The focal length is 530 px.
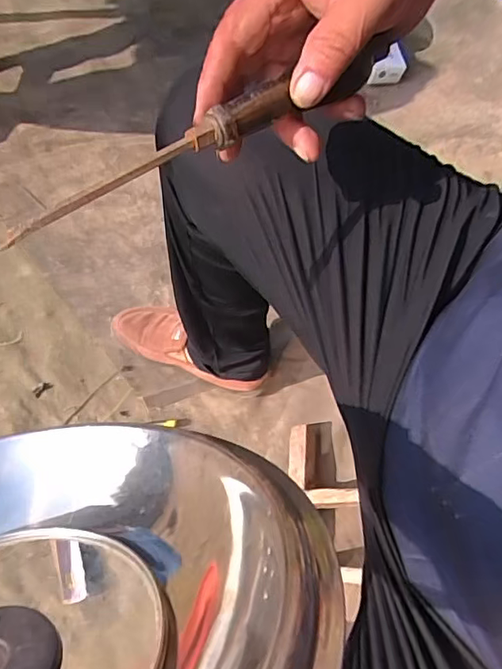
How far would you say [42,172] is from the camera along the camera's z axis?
0.970 meters

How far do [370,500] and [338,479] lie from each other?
46.4 cm

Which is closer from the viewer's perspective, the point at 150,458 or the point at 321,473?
the point at 150,458

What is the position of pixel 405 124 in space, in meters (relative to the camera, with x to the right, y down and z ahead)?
(0.303, -0.429, 1.207)

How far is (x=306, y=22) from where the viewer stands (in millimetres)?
307

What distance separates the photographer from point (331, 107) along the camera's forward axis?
32.3 cm

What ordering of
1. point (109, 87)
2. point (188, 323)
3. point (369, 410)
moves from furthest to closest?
point (109, 87) > point (188, 323) > point (369, 410)

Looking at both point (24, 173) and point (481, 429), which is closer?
point (481, 429)

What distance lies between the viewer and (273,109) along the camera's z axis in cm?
29.8

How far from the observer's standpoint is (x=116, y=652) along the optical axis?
61.7 cm

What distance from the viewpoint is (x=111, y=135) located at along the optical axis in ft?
3.413

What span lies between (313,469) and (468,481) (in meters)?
0.558

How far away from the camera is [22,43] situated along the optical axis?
1.110 m

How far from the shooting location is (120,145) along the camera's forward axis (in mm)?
1029

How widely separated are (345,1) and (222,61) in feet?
0.204

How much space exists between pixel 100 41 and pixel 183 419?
0.873m

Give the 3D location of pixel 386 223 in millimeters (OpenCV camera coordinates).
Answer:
(95, -80, 424)

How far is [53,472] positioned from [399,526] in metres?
0.215

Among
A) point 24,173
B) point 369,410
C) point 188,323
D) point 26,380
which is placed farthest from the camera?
point 24,173

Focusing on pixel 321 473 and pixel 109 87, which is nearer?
pixel 321 473

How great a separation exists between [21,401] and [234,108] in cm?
61.6

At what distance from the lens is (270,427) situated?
0.845m

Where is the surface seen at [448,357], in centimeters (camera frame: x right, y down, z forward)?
(10.5, 1.4, 31.7)
